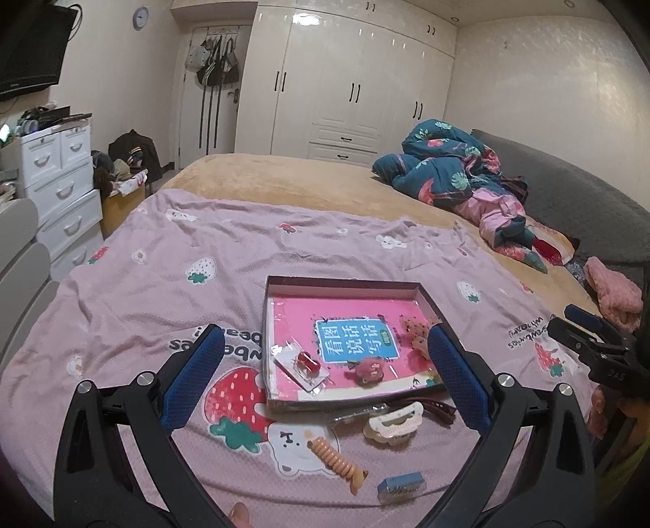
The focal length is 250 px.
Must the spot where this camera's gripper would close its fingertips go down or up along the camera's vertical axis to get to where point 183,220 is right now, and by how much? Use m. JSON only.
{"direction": "up", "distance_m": 0.132}

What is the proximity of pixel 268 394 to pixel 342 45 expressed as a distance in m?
2.942

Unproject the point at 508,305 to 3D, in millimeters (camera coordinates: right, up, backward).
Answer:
(465, -118, -498)

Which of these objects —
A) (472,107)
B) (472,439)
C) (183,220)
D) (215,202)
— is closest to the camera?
(472,439)

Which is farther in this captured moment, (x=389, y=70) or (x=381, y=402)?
(x=389, y=70)

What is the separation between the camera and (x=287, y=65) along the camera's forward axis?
1.977 m

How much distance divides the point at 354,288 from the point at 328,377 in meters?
0.191

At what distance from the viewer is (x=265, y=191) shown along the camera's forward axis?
92.2 cm

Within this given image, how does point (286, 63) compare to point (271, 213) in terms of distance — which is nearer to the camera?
point (271, 213)

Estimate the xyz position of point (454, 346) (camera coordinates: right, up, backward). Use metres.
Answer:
(0.053, -0.036, -0.088)

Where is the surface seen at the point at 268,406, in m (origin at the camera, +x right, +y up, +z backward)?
(-0.063, -0.167, -0.242)

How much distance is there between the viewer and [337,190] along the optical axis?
1.096m

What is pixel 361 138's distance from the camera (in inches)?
100.84

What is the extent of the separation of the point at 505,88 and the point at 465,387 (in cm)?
280.2

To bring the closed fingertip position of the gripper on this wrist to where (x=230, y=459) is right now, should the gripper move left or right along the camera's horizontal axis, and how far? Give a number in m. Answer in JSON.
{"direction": "left", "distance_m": 0.096}

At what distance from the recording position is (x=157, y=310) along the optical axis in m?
0.323

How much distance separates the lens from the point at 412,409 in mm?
252

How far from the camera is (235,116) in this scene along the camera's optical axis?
2.632m

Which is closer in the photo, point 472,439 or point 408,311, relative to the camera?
point 472,439

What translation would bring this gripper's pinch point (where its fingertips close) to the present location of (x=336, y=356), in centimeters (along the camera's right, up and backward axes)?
(1.7, -10.7, -21.1)

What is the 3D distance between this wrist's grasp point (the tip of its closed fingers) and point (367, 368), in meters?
0.209

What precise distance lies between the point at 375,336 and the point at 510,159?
2.039 metres

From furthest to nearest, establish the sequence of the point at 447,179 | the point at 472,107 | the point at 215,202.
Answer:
the point at 472,107
the point at 447,179
the point at 215,202

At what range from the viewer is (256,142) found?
7.858 feet

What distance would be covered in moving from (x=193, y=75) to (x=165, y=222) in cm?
301.8

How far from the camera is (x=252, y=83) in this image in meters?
2.021

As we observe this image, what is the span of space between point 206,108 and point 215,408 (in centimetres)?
336.5
